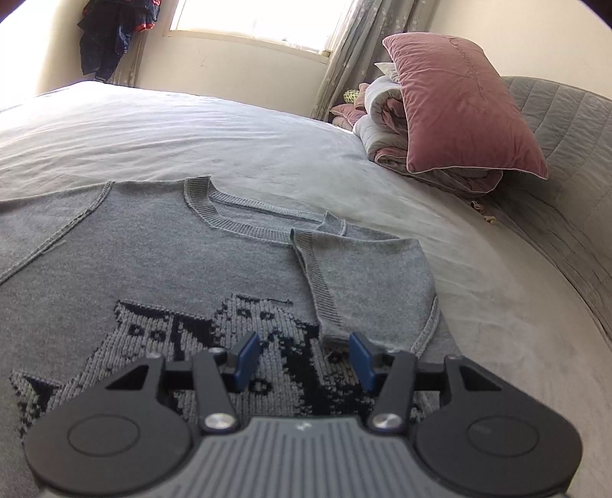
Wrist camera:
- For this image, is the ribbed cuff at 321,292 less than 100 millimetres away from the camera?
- No
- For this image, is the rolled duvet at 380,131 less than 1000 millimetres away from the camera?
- Yes
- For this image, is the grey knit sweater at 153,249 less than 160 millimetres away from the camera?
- No
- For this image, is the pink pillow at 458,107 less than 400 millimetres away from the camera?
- No
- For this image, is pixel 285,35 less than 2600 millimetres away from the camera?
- Yes
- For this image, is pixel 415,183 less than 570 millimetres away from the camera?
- No
